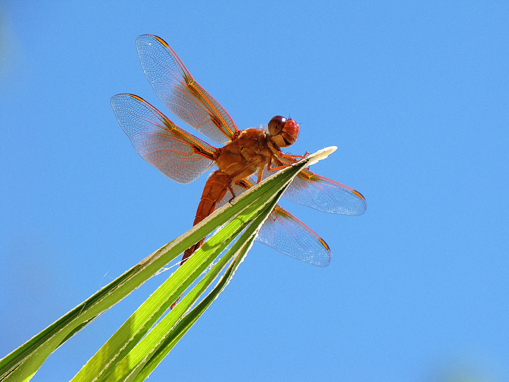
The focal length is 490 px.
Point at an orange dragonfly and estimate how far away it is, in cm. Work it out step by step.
Location: (229, 156)
Opposite edges: (137, 49), (329, 248)
Size in pixels = √((329 - 137)² + (248 - 49)²) = 277 px
Actual size ≈ 6.2 cm
Distance from the camera = focal length · actual size / size in pixels = 490 · 6.2 / 277 = 11.0 cm
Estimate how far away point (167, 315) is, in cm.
6.3
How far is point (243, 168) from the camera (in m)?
0.100
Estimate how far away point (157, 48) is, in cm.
10.8
